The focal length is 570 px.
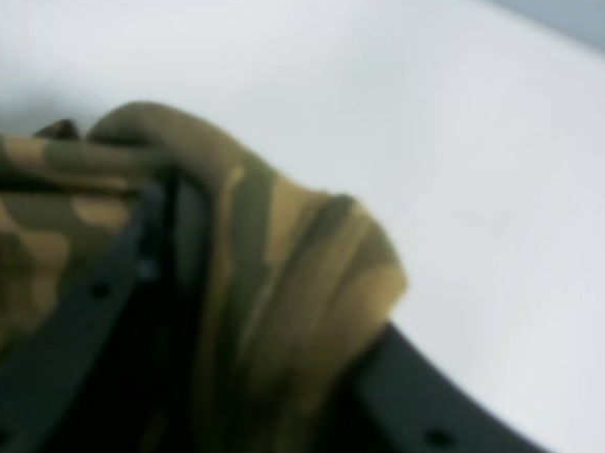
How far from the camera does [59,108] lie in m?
0.360

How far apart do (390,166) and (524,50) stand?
16.6cm

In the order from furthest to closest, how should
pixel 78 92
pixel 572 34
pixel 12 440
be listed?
pixel 572 34 > pixel 78 92 > pixel 12 440

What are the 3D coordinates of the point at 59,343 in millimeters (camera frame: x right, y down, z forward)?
(-32, 15, 71)

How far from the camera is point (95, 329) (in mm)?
74

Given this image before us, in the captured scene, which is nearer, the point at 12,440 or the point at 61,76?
the point at 12,440

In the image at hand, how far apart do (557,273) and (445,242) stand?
0.260 ft

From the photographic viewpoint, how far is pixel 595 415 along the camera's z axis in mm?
378

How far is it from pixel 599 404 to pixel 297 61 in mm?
300

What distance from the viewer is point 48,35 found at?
377 millimetres

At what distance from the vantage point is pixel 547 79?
0.473 meters

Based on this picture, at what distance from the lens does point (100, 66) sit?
0.378m

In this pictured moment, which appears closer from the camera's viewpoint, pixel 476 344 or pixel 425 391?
pixel 425 391

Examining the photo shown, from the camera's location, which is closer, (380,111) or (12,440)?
(12,440)

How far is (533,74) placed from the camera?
0.471 metres

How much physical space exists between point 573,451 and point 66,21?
0.432 m

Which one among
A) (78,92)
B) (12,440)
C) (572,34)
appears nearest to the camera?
(12,440)

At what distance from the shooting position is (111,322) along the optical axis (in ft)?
0.249

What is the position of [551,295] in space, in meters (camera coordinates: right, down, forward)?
(0.161, 0.046, 0.401)

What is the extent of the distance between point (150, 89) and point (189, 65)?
1.34 inches

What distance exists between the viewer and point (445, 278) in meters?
0.386

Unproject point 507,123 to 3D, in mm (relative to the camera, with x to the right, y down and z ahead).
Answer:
(148, -75, 446)

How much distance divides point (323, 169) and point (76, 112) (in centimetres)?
17.0
